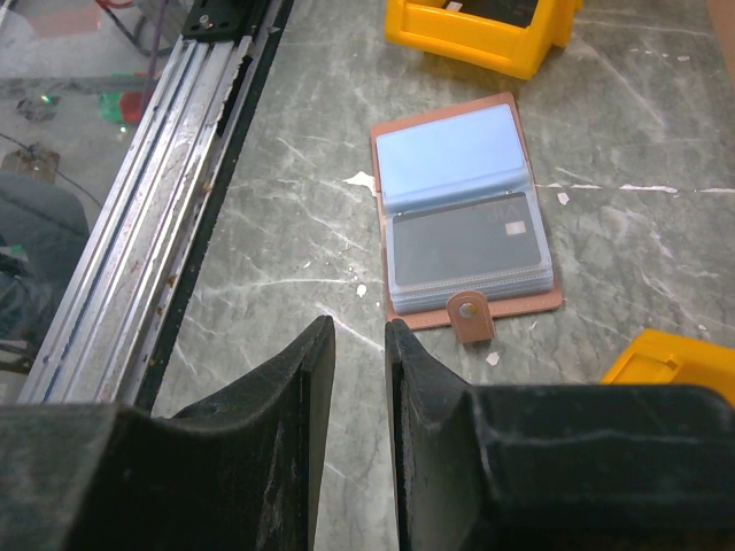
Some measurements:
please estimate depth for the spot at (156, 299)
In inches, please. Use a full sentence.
In this image, the depth of the spot at (156, 299) is roughly 13.8 in.

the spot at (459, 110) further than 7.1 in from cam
yes

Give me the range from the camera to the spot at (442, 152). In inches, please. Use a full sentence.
The range from the camera to the spot at (442, 152) is 12.1 in.

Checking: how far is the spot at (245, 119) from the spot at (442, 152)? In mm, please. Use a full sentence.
Going straight from the spot at (245, 119) to the spot at (442, 152) covers 189 mm.

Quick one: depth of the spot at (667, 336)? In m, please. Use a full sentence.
From the viewpoint of this photo, the spot at (667, 336) is 0.203 m away.

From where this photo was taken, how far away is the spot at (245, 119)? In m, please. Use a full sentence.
The z-distance from the camera to the spot at (245, 119) is 0.394 m.

